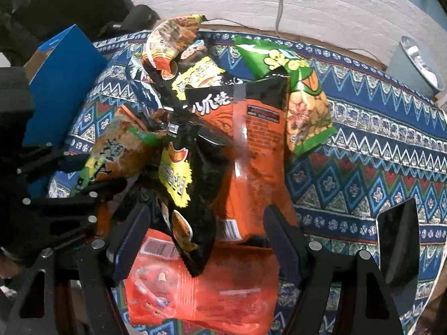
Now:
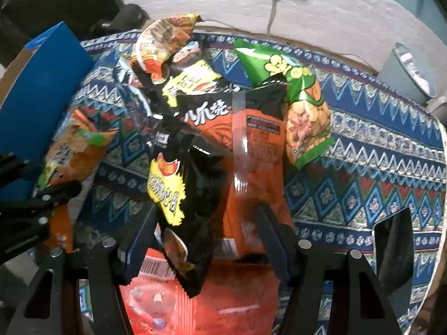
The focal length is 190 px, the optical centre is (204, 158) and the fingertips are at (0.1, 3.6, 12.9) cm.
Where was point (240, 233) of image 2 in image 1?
[242, 216]
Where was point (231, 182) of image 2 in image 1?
[232, 167]
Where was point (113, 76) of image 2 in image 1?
[125, 74]
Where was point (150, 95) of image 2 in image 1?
[160, 90]
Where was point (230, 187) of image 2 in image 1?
[232, 171]
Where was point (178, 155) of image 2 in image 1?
[186, 143]
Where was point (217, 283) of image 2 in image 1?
[218, 264]
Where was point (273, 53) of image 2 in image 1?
[272, 48]
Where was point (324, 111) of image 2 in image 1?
[322, 100]
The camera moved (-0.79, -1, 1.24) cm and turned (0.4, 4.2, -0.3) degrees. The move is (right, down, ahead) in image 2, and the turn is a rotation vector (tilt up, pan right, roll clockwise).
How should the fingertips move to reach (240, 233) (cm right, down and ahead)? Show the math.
Match in image 1: (242, 216)
Lens distortion: too large to triangulate
Depth by eye ~ 11.7 cm
Right of the camera ~ 2.4 cm
Down from the camera ~ 4.9 cm
From the fingertips = (right, down, depth) - fingertips = (2.4, 4.9, 11.7) - (0.1, 3.6, 12.9) = (2.3, 1.3, -1.2) cm
Between the fingers? maybe
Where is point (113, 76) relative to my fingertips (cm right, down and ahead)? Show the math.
Match in image 1: (125, 74)
Lens distortion: too large to triangulate
Depth by eye ~ 22.6 cm
Right of the camera ~ -12.8 cm
Down from the camera ~ -11.5 cm
From the fingertips = (right, down, depth) - fingertips = (-12.8, -11.5, 22.6) - (0.1, 3.6, 12.9) = (-12.9, -15.1, 9.7) cm
Between the fingers? no
